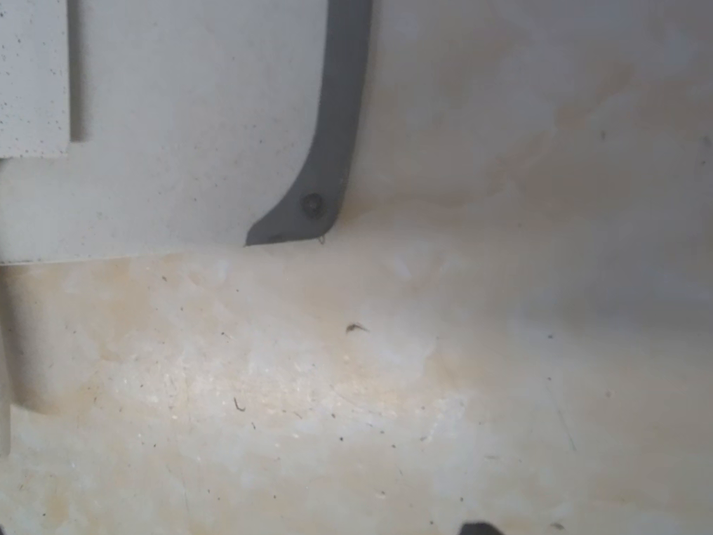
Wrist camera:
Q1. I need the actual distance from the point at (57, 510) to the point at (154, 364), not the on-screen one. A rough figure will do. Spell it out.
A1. nine centimetres

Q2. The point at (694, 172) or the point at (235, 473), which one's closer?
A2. the point at (694, 172)

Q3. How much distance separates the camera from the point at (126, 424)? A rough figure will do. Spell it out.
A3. eighteen centimetres

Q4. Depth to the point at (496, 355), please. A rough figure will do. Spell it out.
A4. sixteen centimetres

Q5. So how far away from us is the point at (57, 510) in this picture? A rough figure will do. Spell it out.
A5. nineteen centimetres

